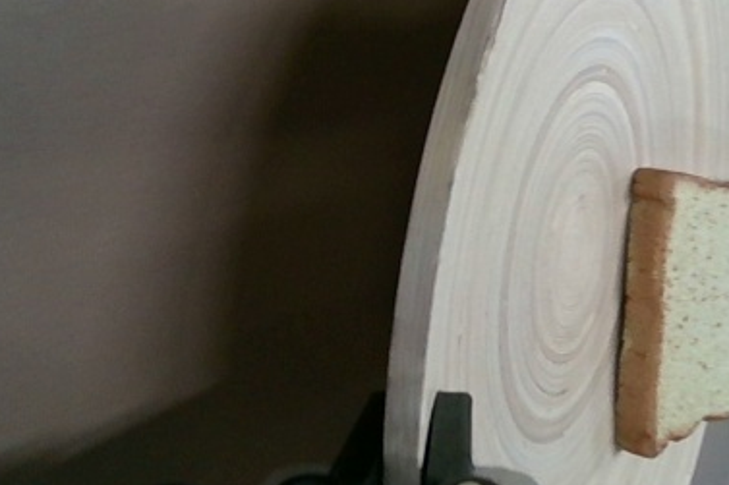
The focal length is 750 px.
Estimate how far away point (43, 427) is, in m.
0.135
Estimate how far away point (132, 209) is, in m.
0.144
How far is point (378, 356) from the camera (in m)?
0.212
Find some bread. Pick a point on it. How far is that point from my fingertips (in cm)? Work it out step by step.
Where the fingertips would meet: at (413, 436), depth ≈ 16.4 cm
Bread: at (714, 250), depth ≈ 31.1 cm
Ahead = object depth − fingertip depth = 31.1 − 16.4 = 14.7 cm
Right of the fingertips ≈ 11.6 cm
Down from the fingertips ≈ -2.2 cm
Total distance = √(ahead² + right² + down²) = √(14.7² + 11.6² + (-2.2)²) = 18.9 cm
